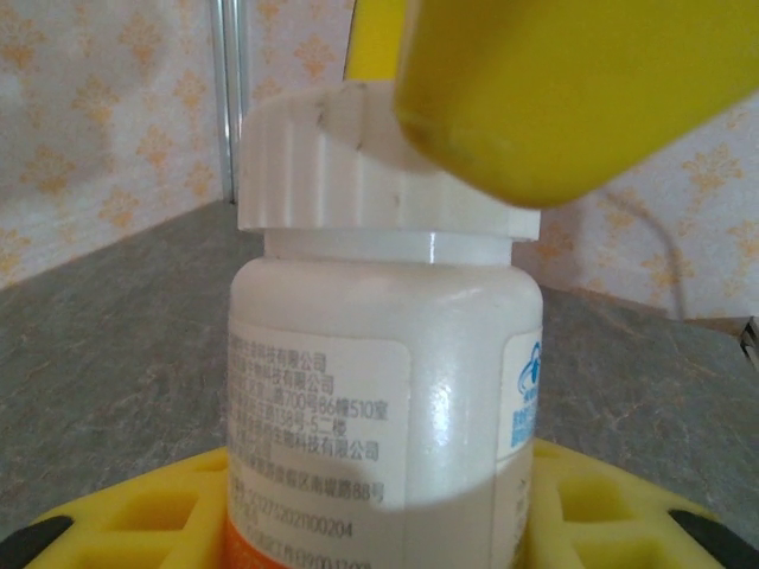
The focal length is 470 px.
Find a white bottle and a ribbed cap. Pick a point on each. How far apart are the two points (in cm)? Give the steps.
White bottle: pixel (386, 319), depth ~ 5.1 cm
Ribbed cap: pixel (330, 162), depth ~ 5.1 cm
Offset in the image plane ~ 1.8 cm
Depth offset = 5.1 - 5.1 = 0.0 cm
Straight-line distance = sqrt(offset in the image plane**2 + depth offset**2) = sqrt(1.8**2 + 0.0**2) = 1.8 cm
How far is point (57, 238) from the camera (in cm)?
50.8
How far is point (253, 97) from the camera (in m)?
0.685
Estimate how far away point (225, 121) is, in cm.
69.2
